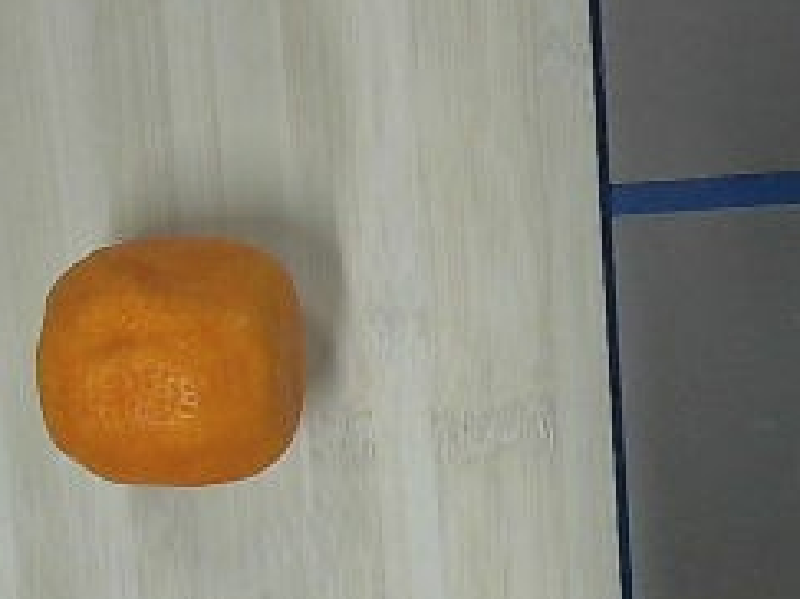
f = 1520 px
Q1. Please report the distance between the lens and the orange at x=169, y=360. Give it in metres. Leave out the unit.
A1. 0.408

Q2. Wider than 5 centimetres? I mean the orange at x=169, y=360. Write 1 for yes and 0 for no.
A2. 1

